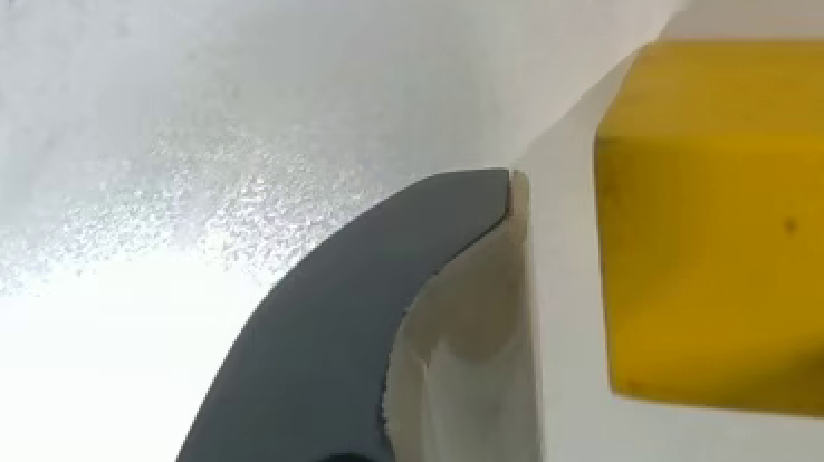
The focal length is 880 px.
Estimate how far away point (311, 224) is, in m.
0.172
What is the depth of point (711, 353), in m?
0.107
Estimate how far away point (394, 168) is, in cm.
16.0
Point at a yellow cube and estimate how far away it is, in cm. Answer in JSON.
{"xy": [773, 251], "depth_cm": 9.8}
